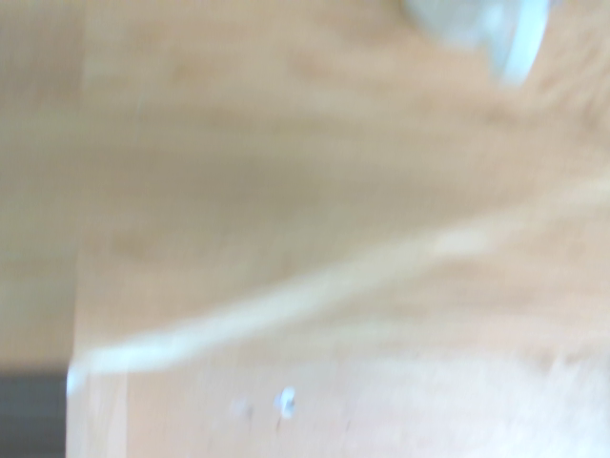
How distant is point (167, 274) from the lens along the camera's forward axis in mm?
242

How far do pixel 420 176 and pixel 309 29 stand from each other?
3.19 inches

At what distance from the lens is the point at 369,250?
0.814 ft

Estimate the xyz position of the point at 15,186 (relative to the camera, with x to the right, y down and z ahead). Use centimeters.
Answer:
(-12.0, -1.5, 24.1)

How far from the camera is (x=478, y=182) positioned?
0.837 feet

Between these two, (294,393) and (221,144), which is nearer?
(221,144)

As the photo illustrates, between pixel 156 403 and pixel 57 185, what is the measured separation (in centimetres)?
19.7

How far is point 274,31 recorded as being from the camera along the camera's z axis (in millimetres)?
254

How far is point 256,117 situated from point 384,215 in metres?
0.070

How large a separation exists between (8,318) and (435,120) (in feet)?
0.646

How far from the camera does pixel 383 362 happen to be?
40.3 cm

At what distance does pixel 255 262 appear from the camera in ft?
0.804

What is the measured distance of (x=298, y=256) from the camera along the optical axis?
0.809 feet

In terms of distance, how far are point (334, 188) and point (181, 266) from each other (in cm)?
7.3

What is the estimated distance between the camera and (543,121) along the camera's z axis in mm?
259

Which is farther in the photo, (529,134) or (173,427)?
(173,427)

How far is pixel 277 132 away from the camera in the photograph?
0.250m

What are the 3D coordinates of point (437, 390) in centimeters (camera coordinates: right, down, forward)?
(9.2, 11.7, 40.6)

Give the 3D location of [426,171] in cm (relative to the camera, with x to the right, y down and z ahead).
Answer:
(5.3, -2.3, 25.3)

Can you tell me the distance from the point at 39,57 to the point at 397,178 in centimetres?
16.1
